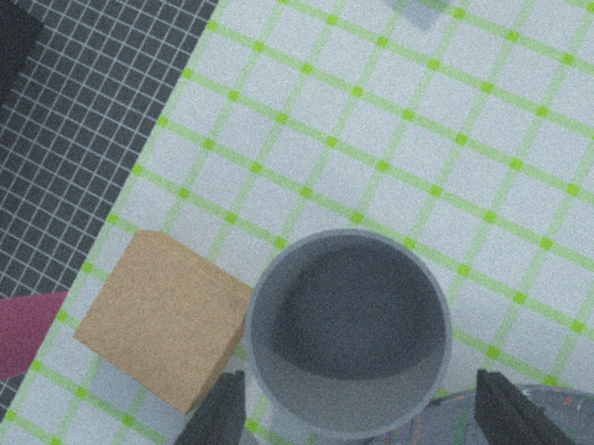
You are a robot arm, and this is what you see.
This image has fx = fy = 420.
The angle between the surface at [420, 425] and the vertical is 60 deg.
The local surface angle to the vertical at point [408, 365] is 8 deg.
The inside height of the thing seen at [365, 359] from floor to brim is 6.1 centimetres.
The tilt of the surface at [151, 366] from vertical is 90 deg.
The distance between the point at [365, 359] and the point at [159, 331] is 10.9 centimetres.
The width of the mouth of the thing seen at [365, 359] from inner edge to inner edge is 7.9 centimetres.
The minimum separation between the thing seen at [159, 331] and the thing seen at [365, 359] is 0.9 centimetres.
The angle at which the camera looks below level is 79 deg.
